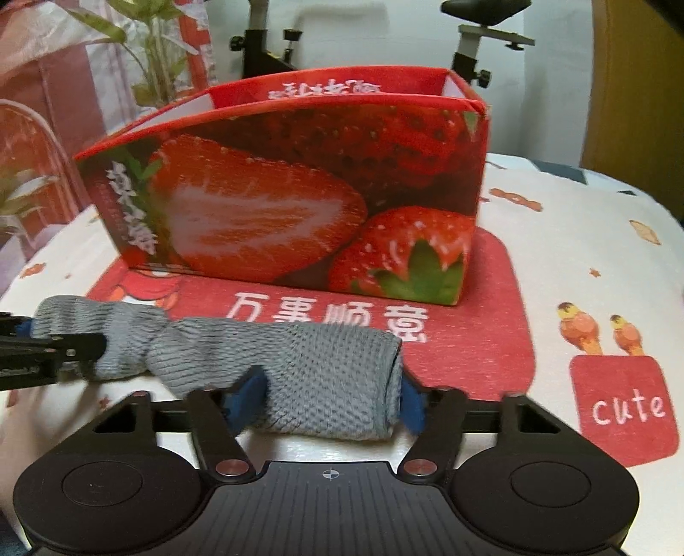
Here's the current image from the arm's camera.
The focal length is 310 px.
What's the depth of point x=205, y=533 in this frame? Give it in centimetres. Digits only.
3.8

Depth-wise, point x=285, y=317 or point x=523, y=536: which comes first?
point x=523, y=536

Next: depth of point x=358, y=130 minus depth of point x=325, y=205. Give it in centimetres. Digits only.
-3.6

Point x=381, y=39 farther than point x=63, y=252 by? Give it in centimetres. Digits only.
45.7

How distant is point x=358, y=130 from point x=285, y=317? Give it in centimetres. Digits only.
12.6

